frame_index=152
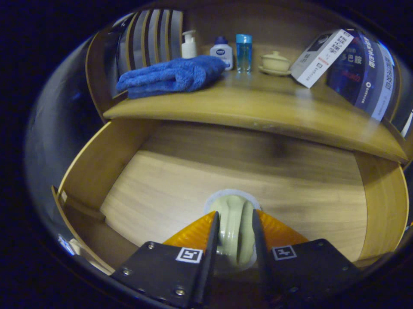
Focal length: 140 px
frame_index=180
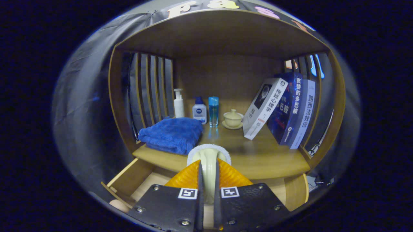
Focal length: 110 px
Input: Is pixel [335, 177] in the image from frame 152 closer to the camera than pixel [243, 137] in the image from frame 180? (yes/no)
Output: Yes
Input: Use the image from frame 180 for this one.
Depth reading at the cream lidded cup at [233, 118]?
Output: 38 centimetres
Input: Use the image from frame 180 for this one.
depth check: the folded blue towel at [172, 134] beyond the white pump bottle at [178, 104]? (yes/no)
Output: No
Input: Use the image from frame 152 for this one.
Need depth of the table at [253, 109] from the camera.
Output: 14 centimetres
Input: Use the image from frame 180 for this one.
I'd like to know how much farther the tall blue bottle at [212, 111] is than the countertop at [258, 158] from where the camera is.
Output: 16 centimetres
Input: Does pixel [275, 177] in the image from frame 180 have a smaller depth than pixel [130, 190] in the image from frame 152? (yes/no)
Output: Yes
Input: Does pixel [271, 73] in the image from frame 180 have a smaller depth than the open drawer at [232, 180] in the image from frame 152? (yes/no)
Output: No
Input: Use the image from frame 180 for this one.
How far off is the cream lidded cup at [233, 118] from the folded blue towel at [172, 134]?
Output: 22 centimetres
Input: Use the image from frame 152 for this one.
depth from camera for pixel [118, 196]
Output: 23 centimetres
